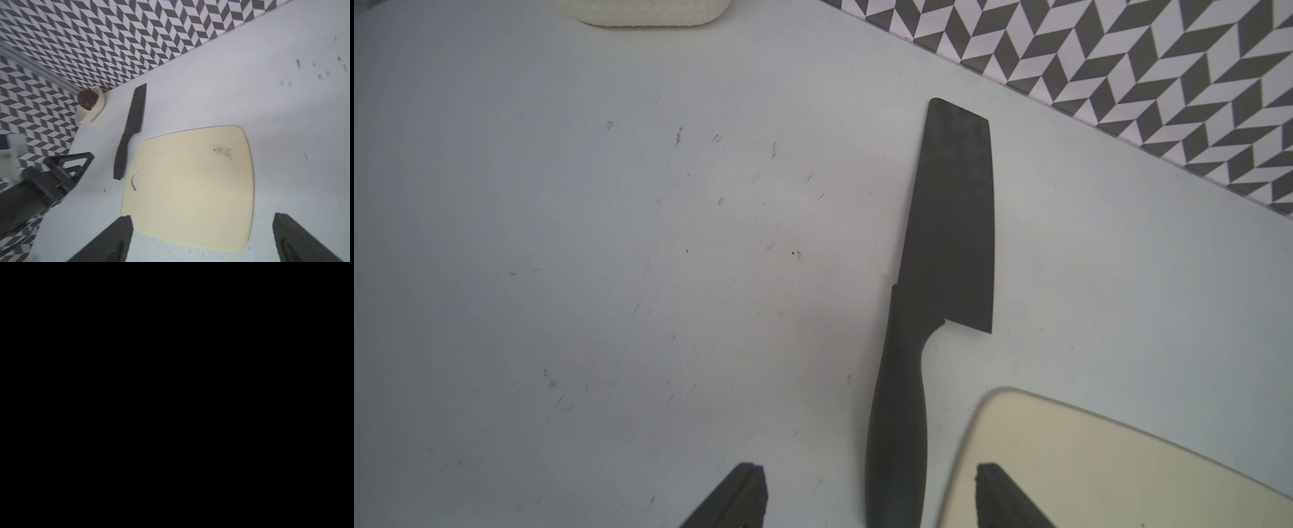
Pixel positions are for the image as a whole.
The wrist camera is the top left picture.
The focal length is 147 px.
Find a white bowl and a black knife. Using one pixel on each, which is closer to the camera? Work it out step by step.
White bowl: pixel (98, 107), depth ~ 54.3 cm
Black knife: pixel (133, 120), depth ~ 41.9 cm
Compare the depths: 41.9 < 54.3
Closer to the camera: black knife
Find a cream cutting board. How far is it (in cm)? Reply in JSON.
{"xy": [193, 186], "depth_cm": 26.2}
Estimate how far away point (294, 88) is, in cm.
24.4
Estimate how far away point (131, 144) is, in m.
0.387
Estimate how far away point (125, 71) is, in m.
0.556
